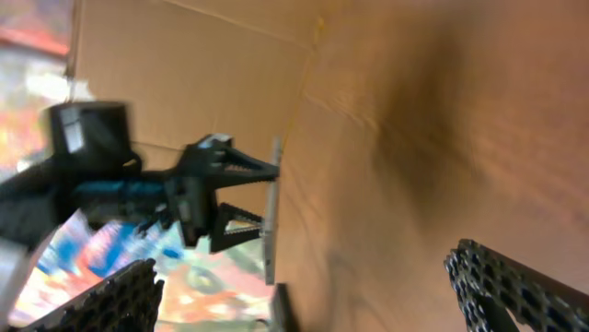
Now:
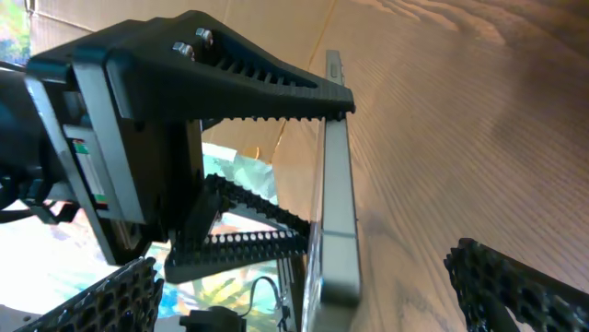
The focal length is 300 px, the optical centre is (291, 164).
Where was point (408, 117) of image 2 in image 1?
[345, 181]
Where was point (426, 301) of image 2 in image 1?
[364, 299]
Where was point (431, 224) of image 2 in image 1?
[362, 248]
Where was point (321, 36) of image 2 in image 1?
[291, 123]
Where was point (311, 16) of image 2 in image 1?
[282, 109]
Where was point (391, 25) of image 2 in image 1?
[332, 119]
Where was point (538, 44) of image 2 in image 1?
[395, 137]
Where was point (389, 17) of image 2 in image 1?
[331, 113]
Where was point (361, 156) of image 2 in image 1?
[323, 211]
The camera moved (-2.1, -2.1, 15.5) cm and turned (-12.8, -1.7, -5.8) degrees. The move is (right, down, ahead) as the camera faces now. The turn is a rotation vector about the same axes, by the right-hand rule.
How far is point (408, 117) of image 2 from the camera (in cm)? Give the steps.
In image 1: (345, 181)
Lens distortion: small
Without the rotation = (345, 181) rotated by (12.8, 1.7, 5.8) degrees = (356, 119)
Disparity in x = 356 - 408 = -52 px
Pixels from centre = 356 - 291 = 65 px
Depth = (focal length * move right - pixels from centre * move ahead) / disparity = (300 * (-2.1) - 65 * 15.5) / (-52) = (-630 - 1007.5) / (-52) = -1637.5 / (-52) = 31.5 cm
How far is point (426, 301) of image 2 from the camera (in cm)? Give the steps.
In image 1: (364, 299)
Lens distortion: small
Without the rotation = (364, 299) rotated by (12.8, 1.7, 5.8) degrees = (358, 232)
Disparity in y = 232 - 301 = -69 px
Pixels from centre = 232 - 164 = 68 px
Depth = (focal length * move down - pixels from centre * move ahead) / disparity = (300 * (-2.1) - 68 * 15.5) / (-69) = (-630 - 1054) / (-69) = -1684 / (-69) = 24.4 cm
